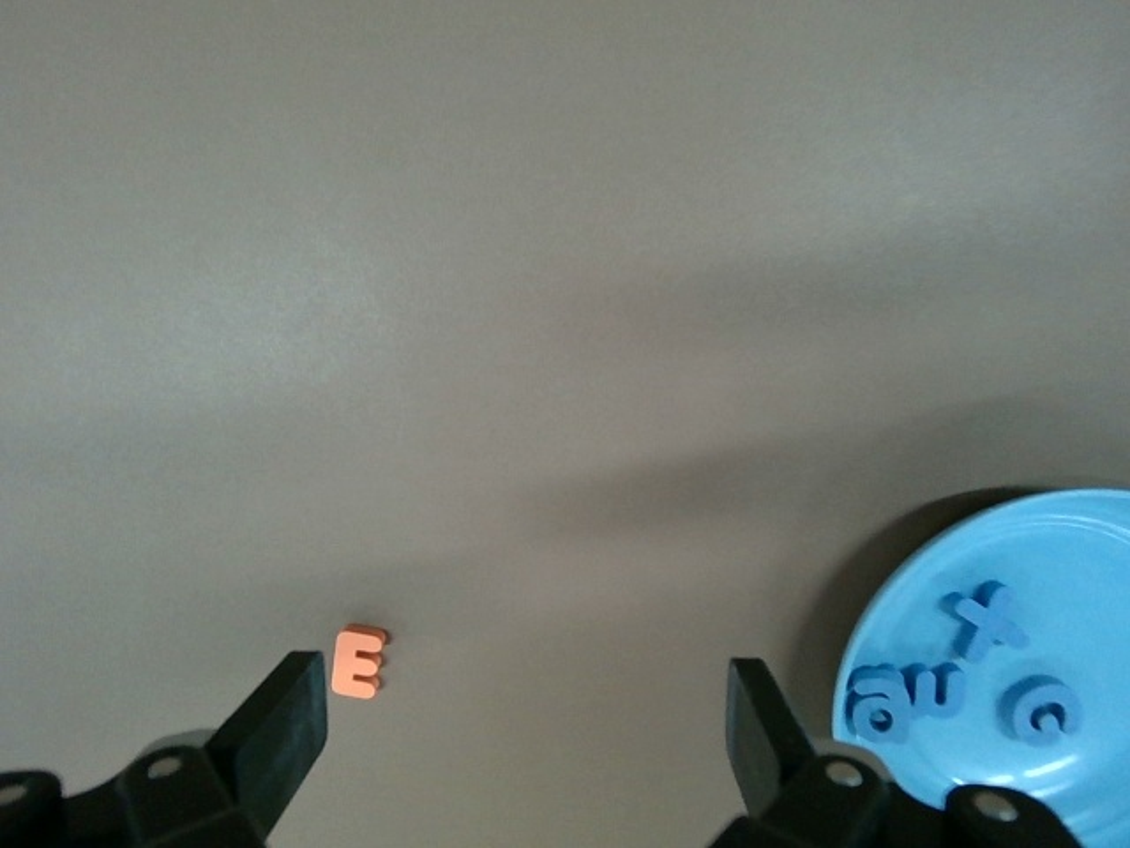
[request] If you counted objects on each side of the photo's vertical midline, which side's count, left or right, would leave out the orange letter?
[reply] Right.
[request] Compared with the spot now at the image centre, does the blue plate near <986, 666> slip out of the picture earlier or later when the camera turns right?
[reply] Later.
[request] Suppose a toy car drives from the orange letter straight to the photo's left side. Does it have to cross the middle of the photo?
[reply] No.
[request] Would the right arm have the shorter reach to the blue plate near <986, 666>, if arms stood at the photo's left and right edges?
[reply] Yes.
